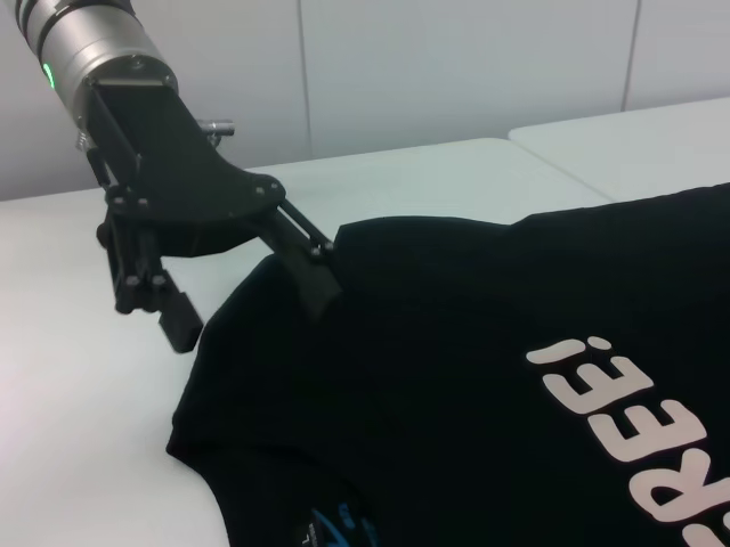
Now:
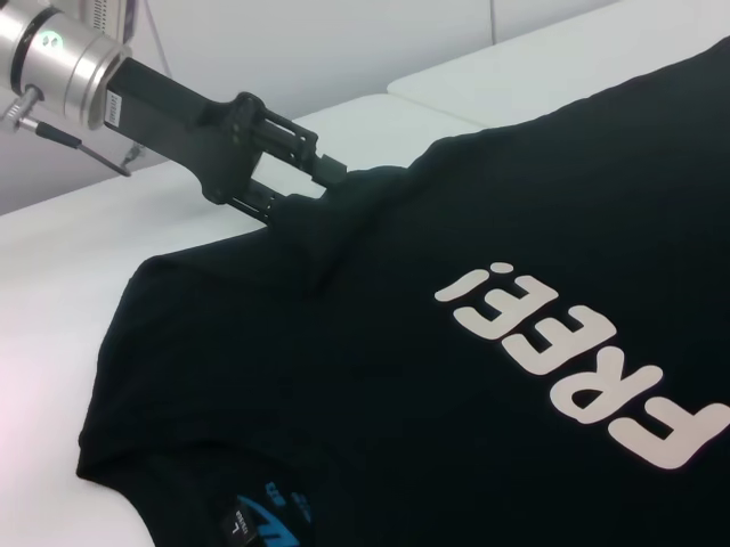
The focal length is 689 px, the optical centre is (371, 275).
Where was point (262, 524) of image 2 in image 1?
[331, 542]
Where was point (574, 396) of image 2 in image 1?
[653, 490]
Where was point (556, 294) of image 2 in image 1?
[650, 383]
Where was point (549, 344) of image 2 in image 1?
[636, 432]
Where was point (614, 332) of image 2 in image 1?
[704, 435]
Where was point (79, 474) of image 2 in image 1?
[168, 451]
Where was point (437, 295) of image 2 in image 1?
[529, 356]
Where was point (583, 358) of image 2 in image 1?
[668, 454]
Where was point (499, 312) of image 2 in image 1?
[589, 388]
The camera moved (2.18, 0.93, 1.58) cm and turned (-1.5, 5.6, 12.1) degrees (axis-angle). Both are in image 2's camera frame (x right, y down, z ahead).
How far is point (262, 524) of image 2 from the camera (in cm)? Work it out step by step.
In image 1: (331, 542)
Lens distortion: small
With the camera's turn undone = (331, 542) rotated by (1.5, -5.6, -12.1) degrees = (319, 533)
Disparity in x = 319 − 262 = 57 px
Pixels from centre = 319 − 371 = -52 px
Depth = (focal length × move right − pixels from centre × move ahead) / disparity = (689 × 2.18 − (-52) × 1.58) / 57 = (1502.02 − (-82.16)) / 57 = 1584.18 / 57 = 27.8 cm
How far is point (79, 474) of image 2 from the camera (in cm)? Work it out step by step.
In image 1: (168, 451)
Lens distortion: small
With the camera's turn undone = (168, 451) rotated by (1.5, -5.6, -12.1) degrees = (136, 484)
Disparity in x = 136 − 79 = 57 px
Pixels from centre = 136 − 371 = -235 px
Depth = (focal length × move right − pixels from centre × move ahead) / disparity = (689 × 2.18 − (-235) × 1.58) / 57 = (1502.02 − (-371.3)) / 57 = 1873.32 / 57 = 32.9 cm
